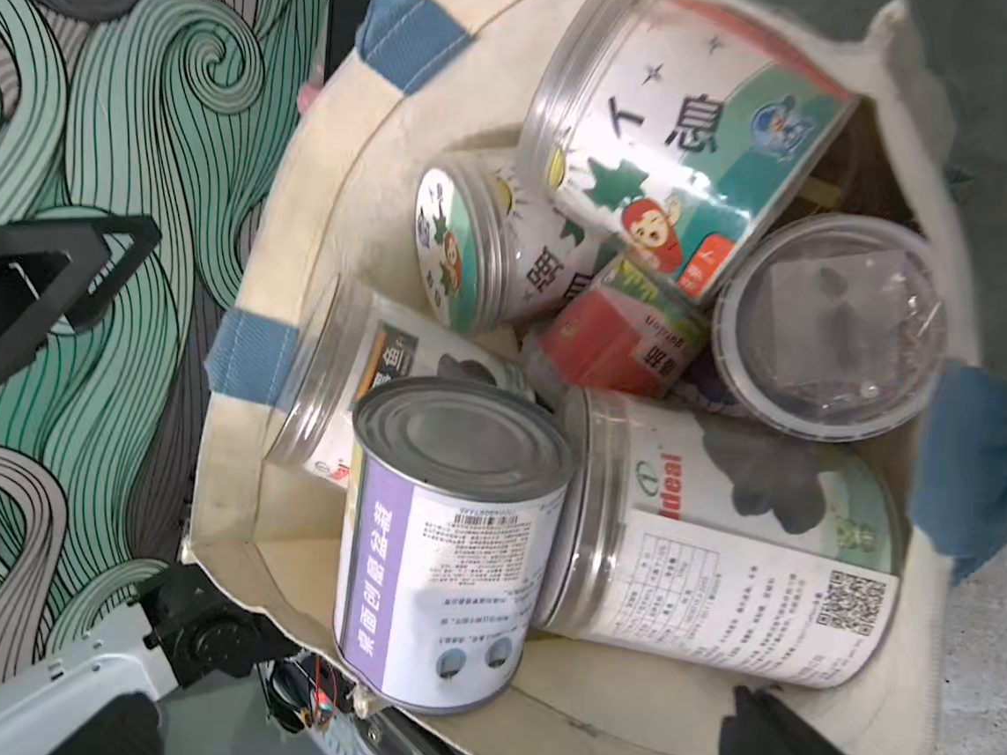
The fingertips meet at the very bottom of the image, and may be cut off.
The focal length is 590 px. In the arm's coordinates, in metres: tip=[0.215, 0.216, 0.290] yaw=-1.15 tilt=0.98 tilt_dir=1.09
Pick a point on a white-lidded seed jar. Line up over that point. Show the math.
White-lidded seed jar: at (724, 556)
Where the gripper would land: (713, 644)
Gap right in the picture: about 0.008 m
Gap up in the picture: about 0.026 m
Picture right, in the arm's axes = (cos(yaw), sin(yaw)) = (cos(-1.15), sin(-1.15)) = (0.408, -0.913)
Picture up, in the arm's axes = (-sin(yaw), cos(yaw)) = (0.913, 0.408)
Move = gap right * picture right + gap up * picture up = 0.008 * (0.408, -0.913) + 0.026 * (0.913, 0.408) = (0.027, 0.003) m
Goal = tip + move = (0.215, 0.216) + (0.027, 0.003) = (0.242, 0.219) m
Distance to move = sqrt(0.027^2 + 0.003^2) = 0.027 m
Lined up already (within 0.02 m)? 0.027 >= 0.02, so no
